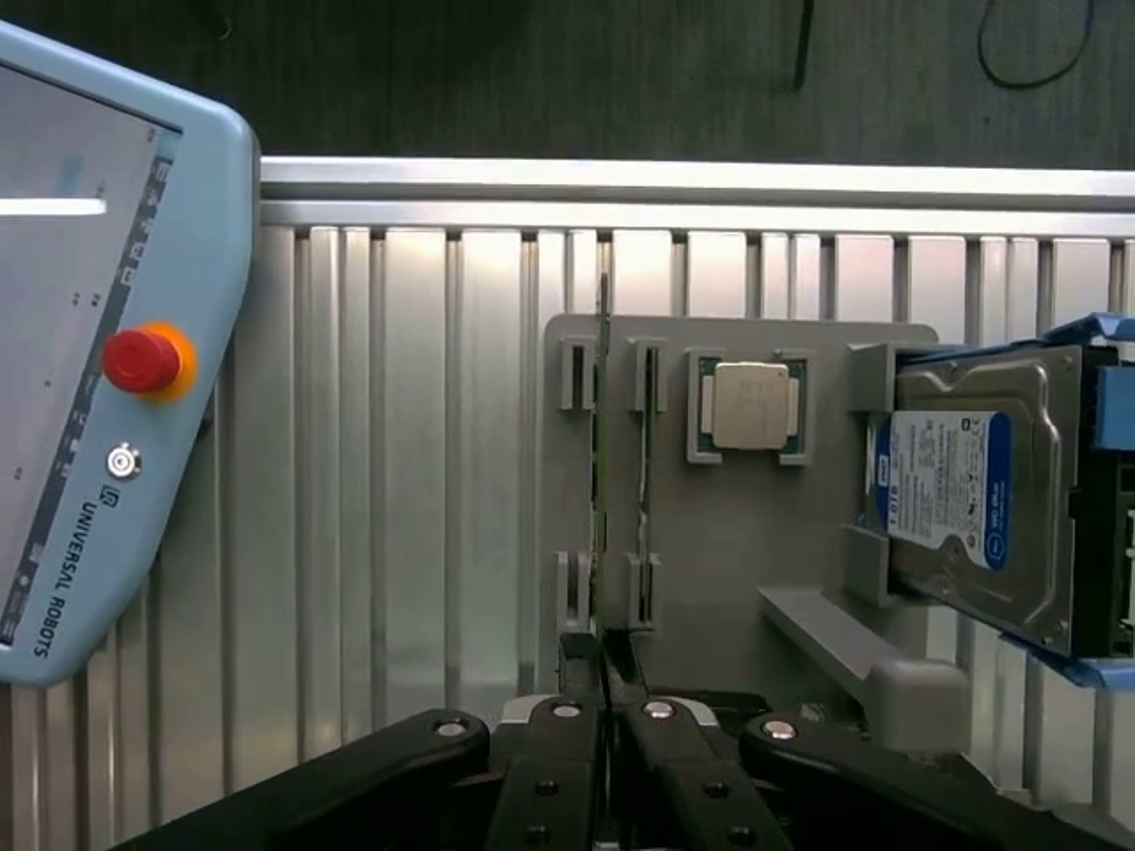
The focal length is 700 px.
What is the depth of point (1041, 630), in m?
0.23
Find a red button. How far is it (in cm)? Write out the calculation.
Pixel: (139, 359)
Edges: (141, 330), (141, 392)
Span in pixels = 392 - 330 = 62 px
True span ~ 2.7 cm
Depth = focal length * true span / span in pixels = 700 * 2.7 / 62 = 30.5 cm
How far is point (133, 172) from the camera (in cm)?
32.5
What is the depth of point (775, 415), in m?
0.35
